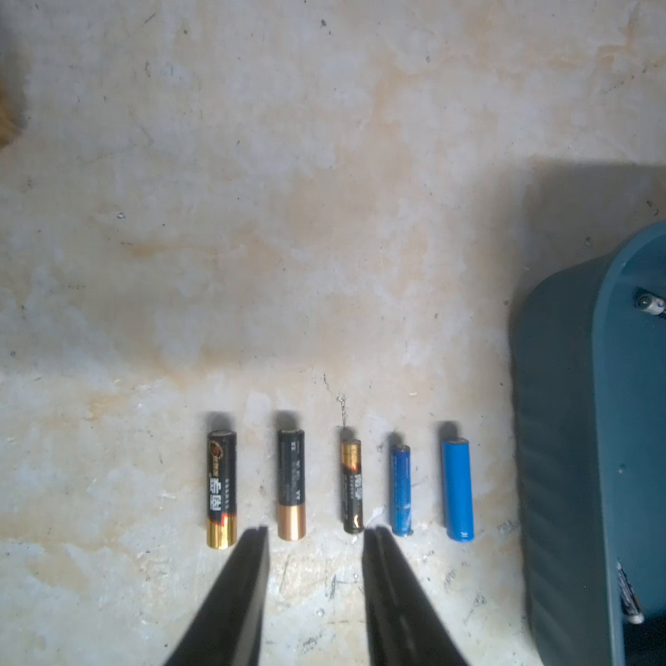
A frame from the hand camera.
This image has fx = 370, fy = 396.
- left/right shift for the black-and-copper battery at (x=222, y=530) (inches): 2 to the left
- the black-gold battery at (x=351, y=445) lateral side relative to the gripper: right
